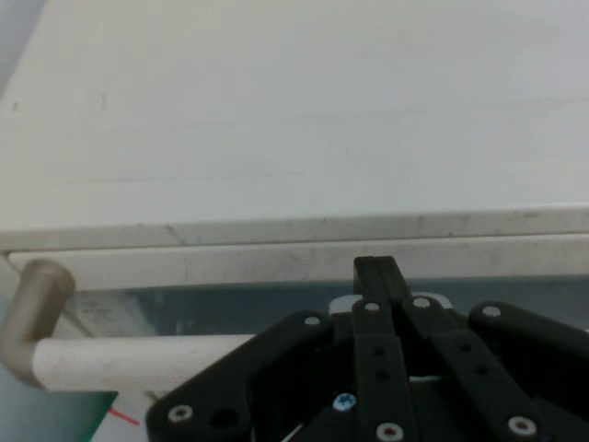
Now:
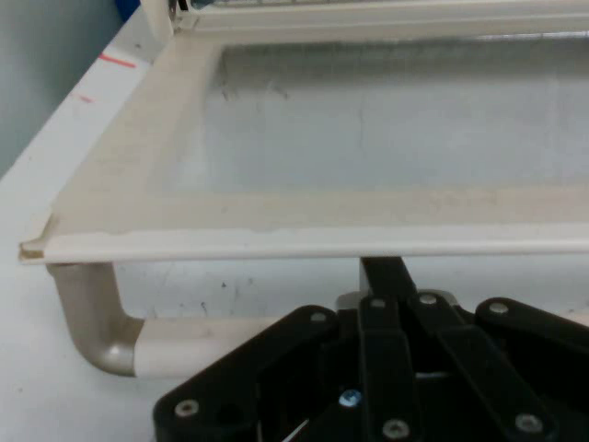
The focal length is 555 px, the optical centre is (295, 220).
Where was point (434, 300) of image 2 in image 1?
on the gripper
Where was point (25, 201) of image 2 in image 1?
out of view
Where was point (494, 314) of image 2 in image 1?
on the gripper
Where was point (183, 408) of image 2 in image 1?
on the gripper
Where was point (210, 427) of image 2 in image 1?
on the gripper
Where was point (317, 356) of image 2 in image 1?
moved
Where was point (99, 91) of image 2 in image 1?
out of view
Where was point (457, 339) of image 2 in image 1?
on the gripper
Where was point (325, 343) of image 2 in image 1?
moved
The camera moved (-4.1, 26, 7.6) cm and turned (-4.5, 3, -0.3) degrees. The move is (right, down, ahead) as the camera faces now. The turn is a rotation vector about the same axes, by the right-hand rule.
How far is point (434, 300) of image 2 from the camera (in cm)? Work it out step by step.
Match in image 1: it moves with the camera, so can't triangulate
Depth: about 14.5 cm
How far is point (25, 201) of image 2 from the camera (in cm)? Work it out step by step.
Match in image 1: out of view, so can't triangulate
Depth: about 33.8 cm
